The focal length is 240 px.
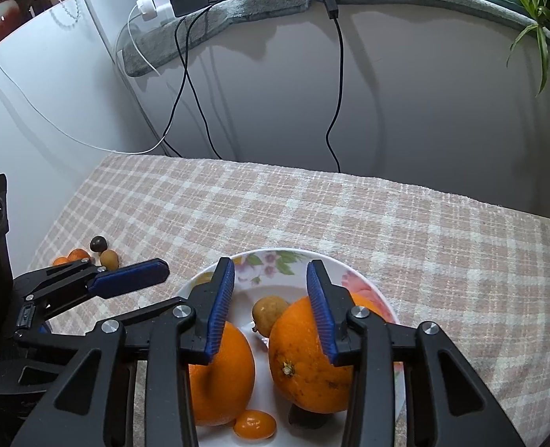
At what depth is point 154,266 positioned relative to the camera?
0.473 feet

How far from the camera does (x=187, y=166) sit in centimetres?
31.8

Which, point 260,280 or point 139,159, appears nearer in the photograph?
point 260,280

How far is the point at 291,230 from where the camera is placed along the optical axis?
0.224 metres

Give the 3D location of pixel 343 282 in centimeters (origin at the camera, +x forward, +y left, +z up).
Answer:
(15.6, -4.6, -4.0)

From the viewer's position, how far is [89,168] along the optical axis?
1.347 ft

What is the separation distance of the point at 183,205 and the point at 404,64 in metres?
0.335

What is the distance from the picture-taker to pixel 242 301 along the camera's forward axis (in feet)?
0.590

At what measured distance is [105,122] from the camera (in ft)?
1.366

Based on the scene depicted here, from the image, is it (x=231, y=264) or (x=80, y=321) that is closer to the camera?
(x=231, y=264)

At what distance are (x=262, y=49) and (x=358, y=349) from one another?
36.9 centimetres

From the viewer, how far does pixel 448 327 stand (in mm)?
138

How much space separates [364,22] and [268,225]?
27.1cm

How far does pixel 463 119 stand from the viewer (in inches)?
9.63

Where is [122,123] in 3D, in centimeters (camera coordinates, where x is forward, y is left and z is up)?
(45.8, 36.4, 23.2)

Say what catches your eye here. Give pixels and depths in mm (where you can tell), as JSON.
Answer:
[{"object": "floral plate", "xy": [365, 284], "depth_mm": 147}, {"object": "small yellowish fruit", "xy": [268, 314], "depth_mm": 153}, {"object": "kumquat", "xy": [254, 424]}]

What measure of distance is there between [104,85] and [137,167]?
0.257m
